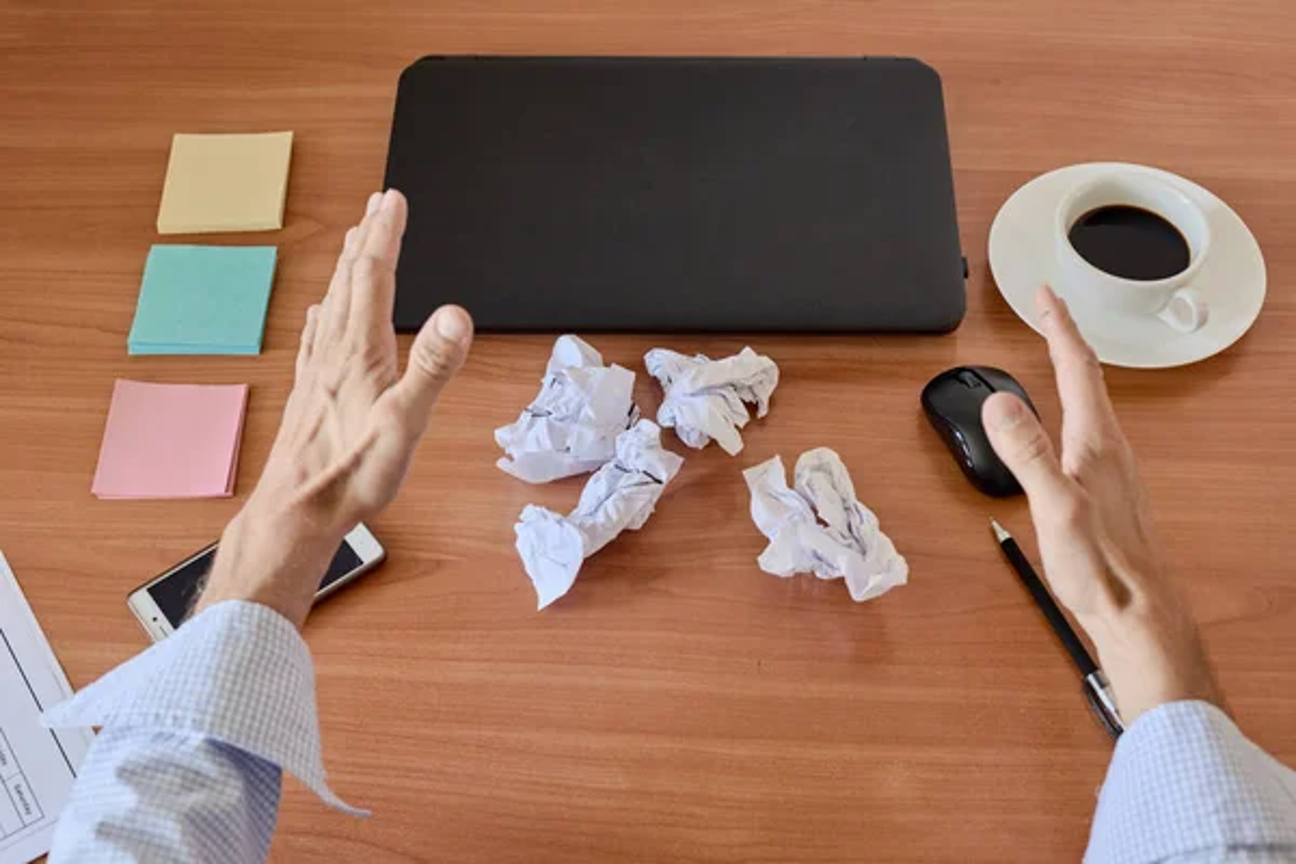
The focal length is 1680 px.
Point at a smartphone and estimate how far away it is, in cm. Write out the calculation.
Pixel: (193, 573)
Edges: (128, 605), (385, 551)
Size in pixels = √((385 - 128)² + (605 - 551)²) = 263 px
True size ≈ 14.3 cm
Depth = focal length · true size / size in pixels = 1680 · 14.3 / 263 = 91.3 cm
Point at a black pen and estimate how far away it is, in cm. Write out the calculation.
Pixel: (1063, 633)
Edges: (992, 519), (1122, 731)
Size in pixels = √((1122 - 992)² + (731 - 519)²) = 249 px
True size ≈ 12.9 cm
Depth = focal length · true size / size in pixels = 1680 · 12.9 / 249 = 87.0 cm
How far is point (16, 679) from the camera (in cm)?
90.3
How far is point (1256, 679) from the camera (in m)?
0.890
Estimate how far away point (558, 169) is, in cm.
103.1
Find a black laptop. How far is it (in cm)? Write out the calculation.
Pixel: (677, 195)
Edges: (387, 182), (953, 204)
Size in pixels = √((953 - 387)² + (204 - 182)²) = 566 px
True size ≈ 34.3 cm
Depth = focal length · true size / size in pixels = 1680 · 34.3 / 566 = 101.8 cm
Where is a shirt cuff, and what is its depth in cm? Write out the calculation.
Pixel: (221, 692)
Edges: (57, 705), (312, 705)
Size in pixels = 312 - 57 = 255 px
True size ≈ 12.1 cm
Depth = focal length · true size / size in pixels = 1680 · 12.1 / 255 = 79.7 cm
